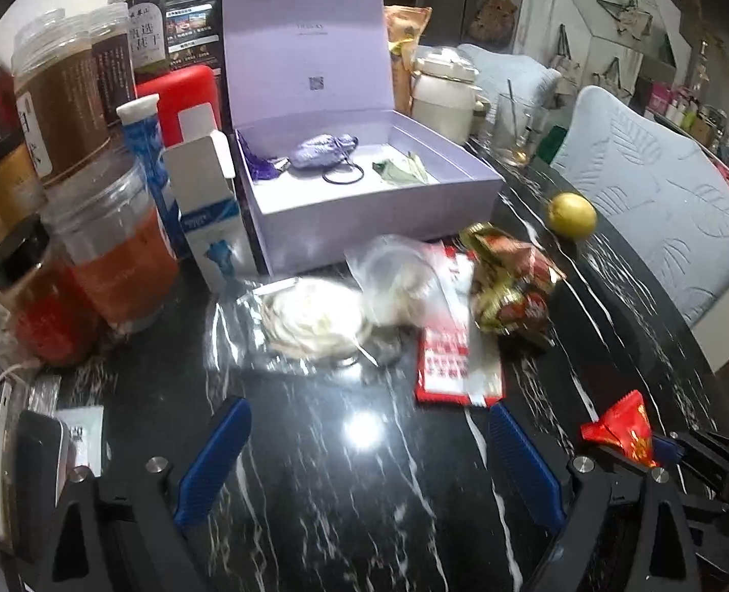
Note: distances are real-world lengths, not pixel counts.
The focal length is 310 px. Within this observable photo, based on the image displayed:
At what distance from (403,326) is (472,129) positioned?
48.1 centimetres

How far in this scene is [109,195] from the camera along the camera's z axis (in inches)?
5.00

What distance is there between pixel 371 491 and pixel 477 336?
4.65 inches

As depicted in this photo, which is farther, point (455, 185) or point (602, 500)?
point (455, 185)

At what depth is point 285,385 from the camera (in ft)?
0.577

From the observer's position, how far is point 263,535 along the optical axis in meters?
0.117

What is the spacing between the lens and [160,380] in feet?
0.552

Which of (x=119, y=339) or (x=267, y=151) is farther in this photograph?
(x=267, y=151)

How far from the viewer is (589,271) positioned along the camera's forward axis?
0.896 ft

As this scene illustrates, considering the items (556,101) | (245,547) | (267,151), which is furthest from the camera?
(556,101)

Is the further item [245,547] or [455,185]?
[455,185]

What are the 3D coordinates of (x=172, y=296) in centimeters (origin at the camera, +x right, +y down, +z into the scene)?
(-14.6, -0.1, 20.5)

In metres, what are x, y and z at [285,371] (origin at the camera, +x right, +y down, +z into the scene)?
(-0.048, 0.045, 0.183)

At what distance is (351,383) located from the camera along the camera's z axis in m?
0.181

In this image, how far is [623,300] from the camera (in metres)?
0.248

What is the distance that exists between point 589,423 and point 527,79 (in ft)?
2.459

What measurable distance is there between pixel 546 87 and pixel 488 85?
0.252m

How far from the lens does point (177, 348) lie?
0.608 ft

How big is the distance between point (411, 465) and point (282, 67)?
1.401 ft

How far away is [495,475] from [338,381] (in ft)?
0.358

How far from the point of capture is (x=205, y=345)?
189 millimetres

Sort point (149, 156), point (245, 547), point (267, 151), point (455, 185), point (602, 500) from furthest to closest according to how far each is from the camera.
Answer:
point (267, 151), point (455, 185), point (149, 156), point (245, 547), point (602, 500)

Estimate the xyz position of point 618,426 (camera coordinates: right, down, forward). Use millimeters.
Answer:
(159, 79, 133)
